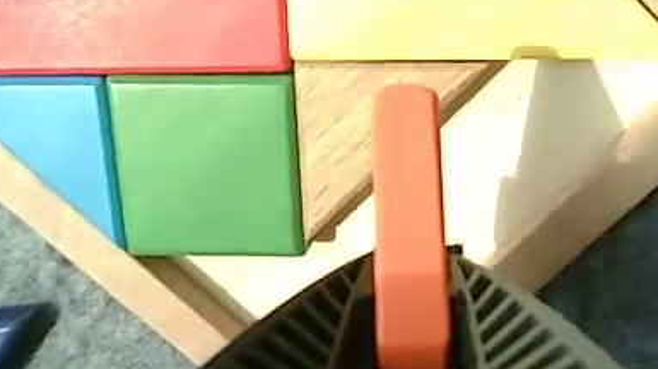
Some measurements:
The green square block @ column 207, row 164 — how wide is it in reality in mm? 35 millimetres
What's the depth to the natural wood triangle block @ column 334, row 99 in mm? 139 millimetres
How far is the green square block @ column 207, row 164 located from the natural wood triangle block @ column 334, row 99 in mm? 27 millimetres
